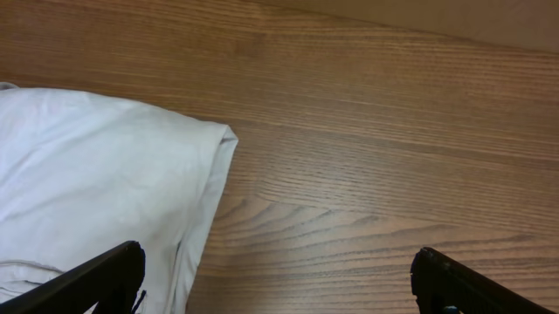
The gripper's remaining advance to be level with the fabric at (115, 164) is 6.3 in.
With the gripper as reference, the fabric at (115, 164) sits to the left.
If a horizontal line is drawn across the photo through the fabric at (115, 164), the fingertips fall below it.
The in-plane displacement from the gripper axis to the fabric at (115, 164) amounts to 6.0 in left and 1.9 in down.
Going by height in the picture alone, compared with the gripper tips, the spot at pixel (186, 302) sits lower.
